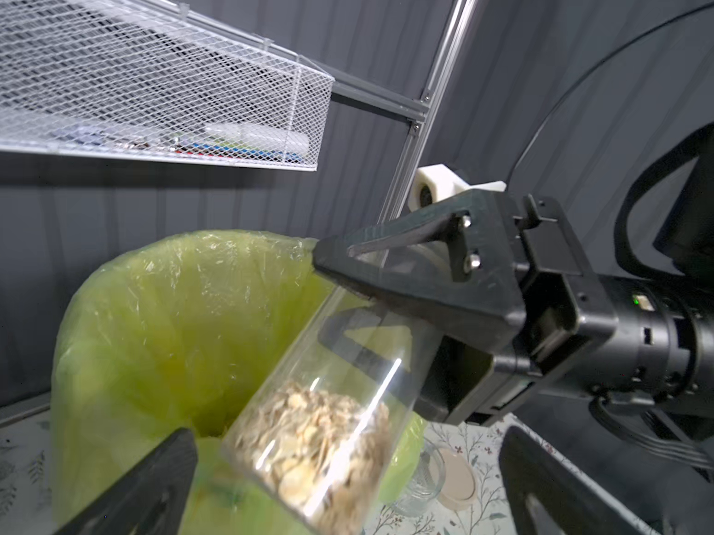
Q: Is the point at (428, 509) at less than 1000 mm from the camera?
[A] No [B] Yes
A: [B]
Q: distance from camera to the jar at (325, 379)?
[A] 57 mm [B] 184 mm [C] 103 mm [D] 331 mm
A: [C]
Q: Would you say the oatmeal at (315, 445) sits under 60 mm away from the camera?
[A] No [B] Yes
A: [A]
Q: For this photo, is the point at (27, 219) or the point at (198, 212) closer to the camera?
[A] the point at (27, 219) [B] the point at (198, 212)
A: [A]
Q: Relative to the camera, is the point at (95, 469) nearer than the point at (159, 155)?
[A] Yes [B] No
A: [A]
